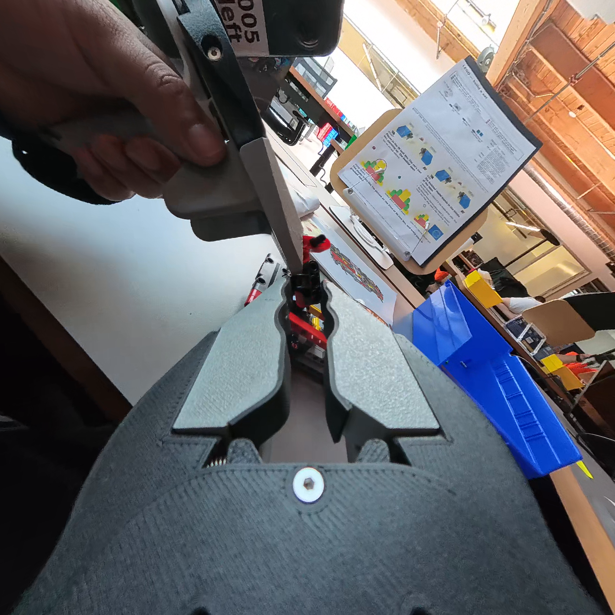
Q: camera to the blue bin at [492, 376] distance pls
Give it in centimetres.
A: I'd say 53 centimetres.
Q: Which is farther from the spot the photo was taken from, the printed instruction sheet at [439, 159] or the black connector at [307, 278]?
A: The more distant is the printed instruction sheet.
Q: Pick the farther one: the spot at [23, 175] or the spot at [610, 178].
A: The farther one is the spot at [610, 178].
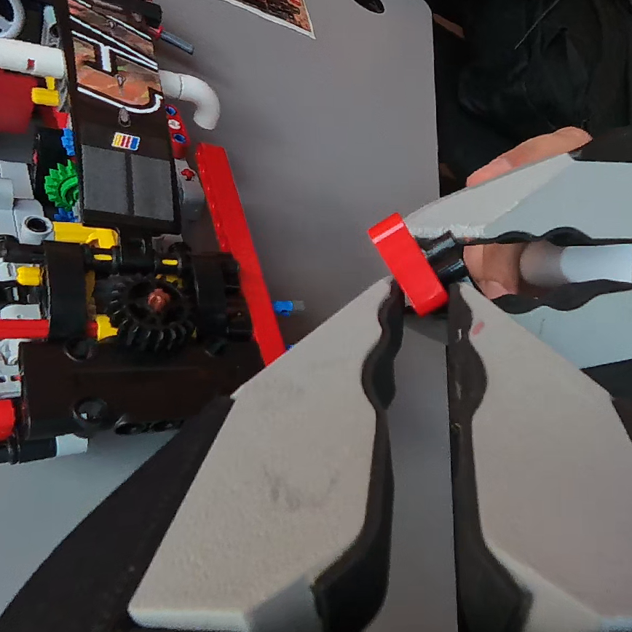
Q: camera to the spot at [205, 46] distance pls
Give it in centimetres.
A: I'd say 33 centimetres.
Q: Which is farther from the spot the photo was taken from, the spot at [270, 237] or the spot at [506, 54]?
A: The more distant is the spot at [506, 54].
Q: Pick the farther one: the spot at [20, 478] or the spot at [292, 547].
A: The farther one is the spot at [20, 478].
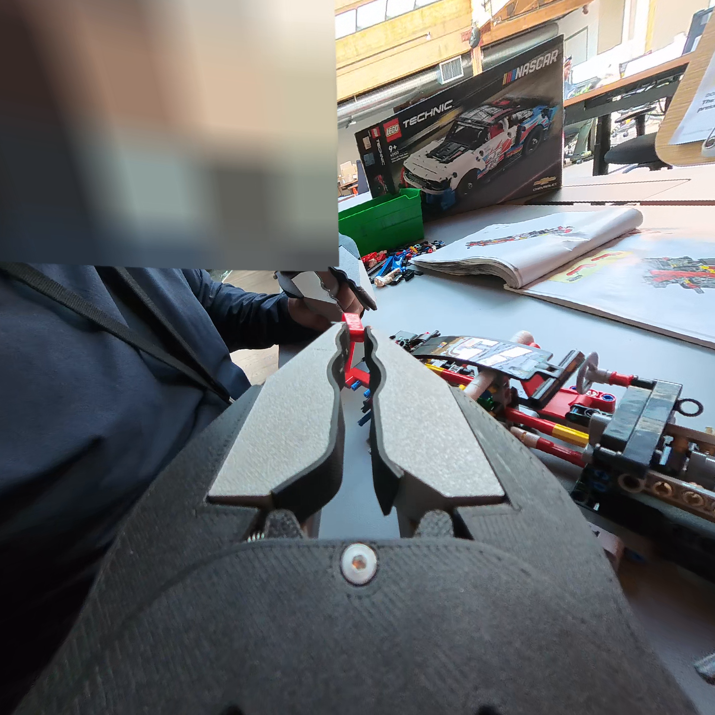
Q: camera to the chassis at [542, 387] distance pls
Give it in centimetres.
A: I'd say 13 centimetres.
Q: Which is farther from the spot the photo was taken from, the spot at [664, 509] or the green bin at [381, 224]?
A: The more distant is the green bin at [381, 224].
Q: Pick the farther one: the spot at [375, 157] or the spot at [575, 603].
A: The farther one is the spot at [375, 157].
